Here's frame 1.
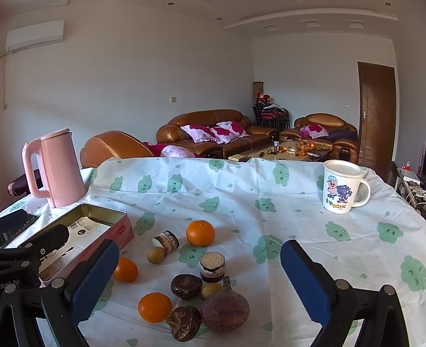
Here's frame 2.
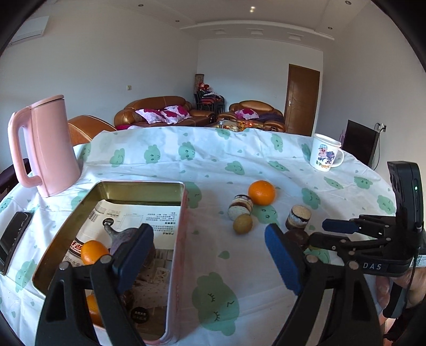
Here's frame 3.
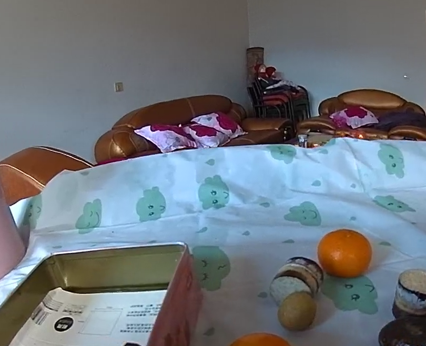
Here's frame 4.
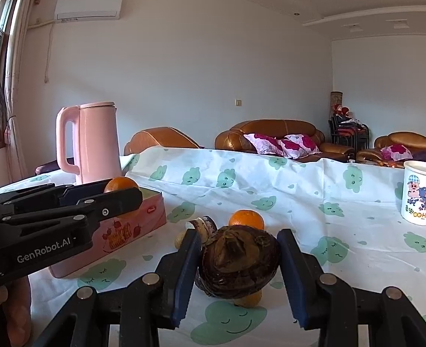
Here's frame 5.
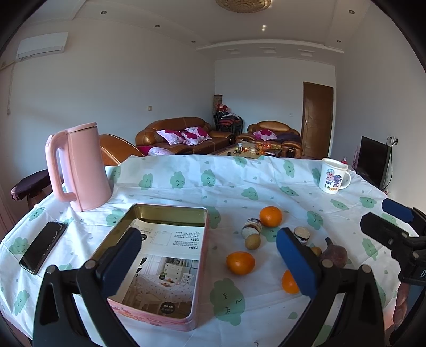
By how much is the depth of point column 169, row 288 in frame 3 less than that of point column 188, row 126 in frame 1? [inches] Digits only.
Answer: 101.3
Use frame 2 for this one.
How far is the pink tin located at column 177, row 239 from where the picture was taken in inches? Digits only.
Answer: 5.6
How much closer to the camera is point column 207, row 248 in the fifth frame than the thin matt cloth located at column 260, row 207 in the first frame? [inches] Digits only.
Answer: 6.1
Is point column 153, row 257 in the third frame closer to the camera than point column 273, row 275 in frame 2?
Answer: no
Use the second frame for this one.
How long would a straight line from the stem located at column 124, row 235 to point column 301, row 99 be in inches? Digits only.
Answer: 186.0
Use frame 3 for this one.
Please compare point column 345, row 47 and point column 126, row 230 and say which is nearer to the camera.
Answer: point column 126, row 230
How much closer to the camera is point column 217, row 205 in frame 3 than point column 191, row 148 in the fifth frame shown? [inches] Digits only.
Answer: 83.5
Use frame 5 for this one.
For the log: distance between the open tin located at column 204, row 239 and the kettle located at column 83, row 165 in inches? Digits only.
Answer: 13.2
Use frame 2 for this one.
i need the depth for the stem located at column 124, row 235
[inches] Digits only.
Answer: 5.4
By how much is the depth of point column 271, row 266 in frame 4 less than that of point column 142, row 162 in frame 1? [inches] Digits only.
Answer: 19.1
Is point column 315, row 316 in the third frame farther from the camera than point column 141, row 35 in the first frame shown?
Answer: no
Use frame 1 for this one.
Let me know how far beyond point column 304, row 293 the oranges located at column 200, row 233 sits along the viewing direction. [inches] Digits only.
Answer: 8.9
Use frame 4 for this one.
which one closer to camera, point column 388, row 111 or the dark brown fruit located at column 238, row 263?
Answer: dark brown fruit located at column 238, row 263
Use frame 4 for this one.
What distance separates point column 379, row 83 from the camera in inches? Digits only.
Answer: 127.7
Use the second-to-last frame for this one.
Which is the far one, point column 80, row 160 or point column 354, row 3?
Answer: point column 354, row 3
